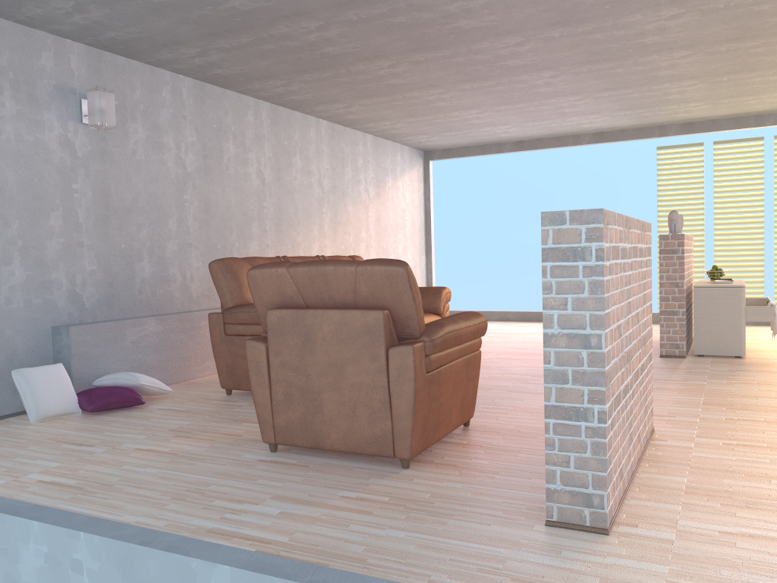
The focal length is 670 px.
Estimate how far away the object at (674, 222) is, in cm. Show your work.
Opposite edges: (675, 210), (675, 234)
Actual size ≈ 21.7 cm
Size in pixels = 234 − 210 = 24 px
Depth = focal length × actual size ÷ size in pixels = 670 × 21.7 ÷ 24 = 605.8 cm
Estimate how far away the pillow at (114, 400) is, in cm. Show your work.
Opposite edges: (78, 404), (141, 396)
Actual size ≈ 40.9 cm
Size in pixels = √((141 − 78)² + (404 − 396)²) = 64 px
Depth = focal length × actual size ÷ size in pixels = 670 × 40.9 ÷ 64 = 428.2 cm
